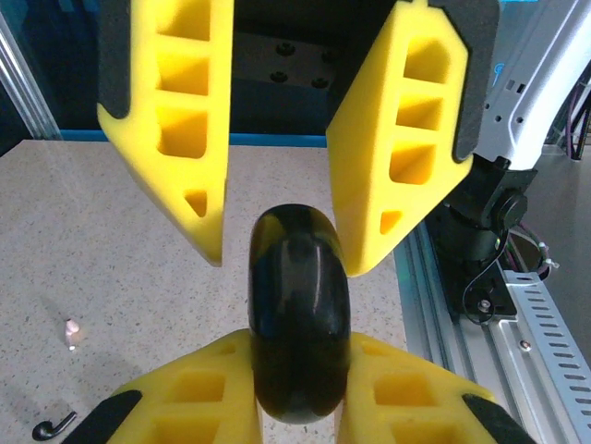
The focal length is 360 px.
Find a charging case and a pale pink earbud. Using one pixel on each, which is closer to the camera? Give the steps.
Charging case: at (299, 315), depth ≈ 6.1 cm
Pale pink earbud: at (71, 331), depth ≈ 37.7 cm
Compare the depths: 6.1 < 37.7
Closer to the camera: charging case
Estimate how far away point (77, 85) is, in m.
0.697
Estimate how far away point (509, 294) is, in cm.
39.9
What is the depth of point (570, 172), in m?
0.590
